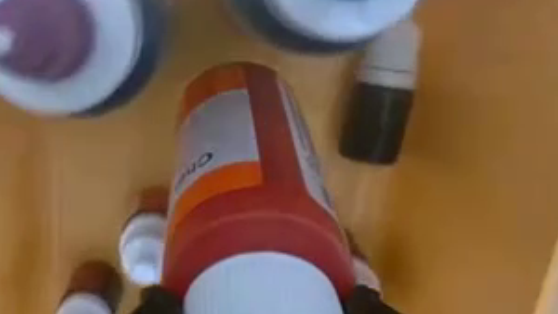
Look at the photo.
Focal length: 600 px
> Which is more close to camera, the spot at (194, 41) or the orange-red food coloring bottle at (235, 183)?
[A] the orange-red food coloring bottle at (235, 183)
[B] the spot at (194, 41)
[A]
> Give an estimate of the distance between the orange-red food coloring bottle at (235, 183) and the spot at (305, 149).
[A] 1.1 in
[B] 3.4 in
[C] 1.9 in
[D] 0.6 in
[A]
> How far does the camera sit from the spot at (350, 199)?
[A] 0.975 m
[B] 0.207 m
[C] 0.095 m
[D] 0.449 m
[B]
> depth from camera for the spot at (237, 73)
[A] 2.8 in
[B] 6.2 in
[B]
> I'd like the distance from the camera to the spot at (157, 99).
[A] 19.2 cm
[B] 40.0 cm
[A]
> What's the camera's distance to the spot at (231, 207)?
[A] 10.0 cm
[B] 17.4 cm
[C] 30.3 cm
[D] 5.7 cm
[A]
